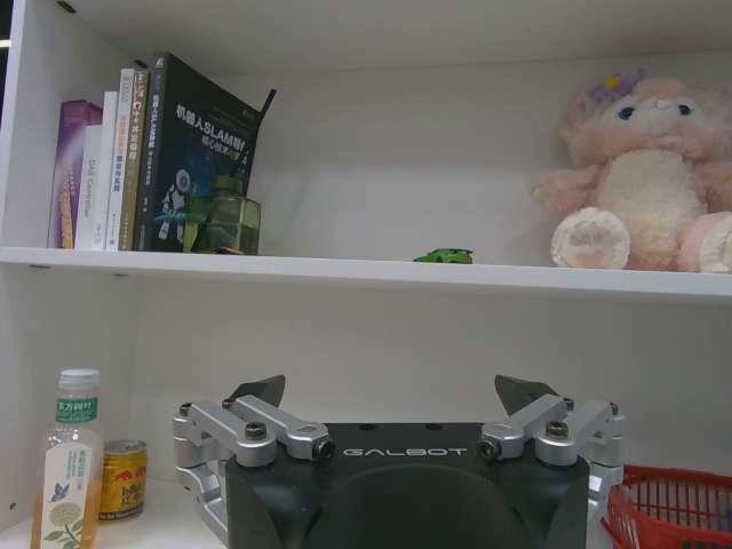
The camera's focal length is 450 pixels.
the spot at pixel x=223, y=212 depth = 23in.
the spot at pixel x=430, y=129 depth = 26in.
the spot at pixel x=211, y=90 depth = 24in.
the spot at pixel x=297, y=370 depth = 27in.
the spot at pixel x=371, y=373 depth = 26in.
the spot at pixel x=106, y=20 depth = 24in.
